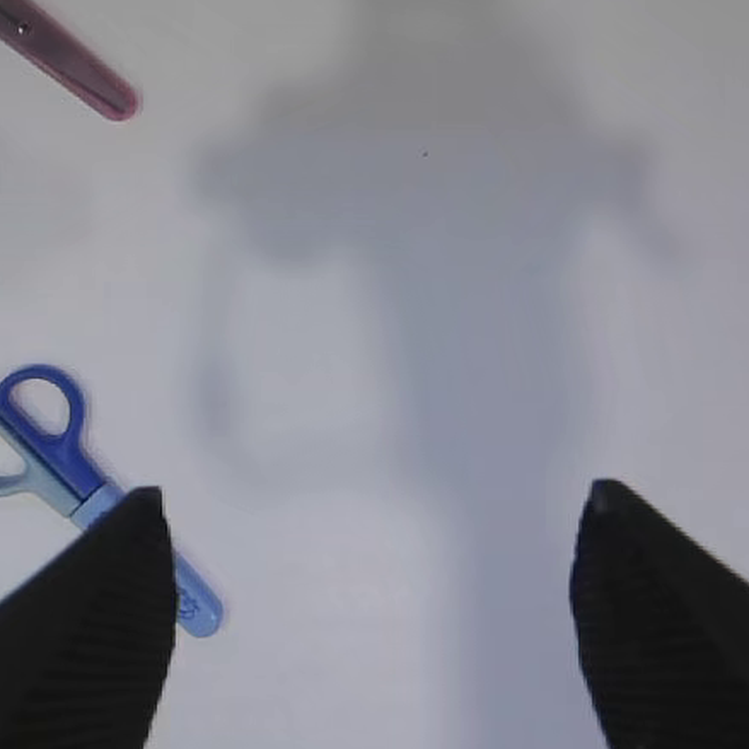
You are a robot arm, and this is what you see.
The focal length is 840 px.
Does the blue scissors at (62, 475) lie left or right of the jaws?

Left.

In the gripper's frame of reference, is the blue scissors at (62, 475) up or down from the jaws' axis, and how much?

Down 10.6 cm.

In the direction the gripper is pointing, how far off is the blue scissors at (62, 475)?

16.7 cm.

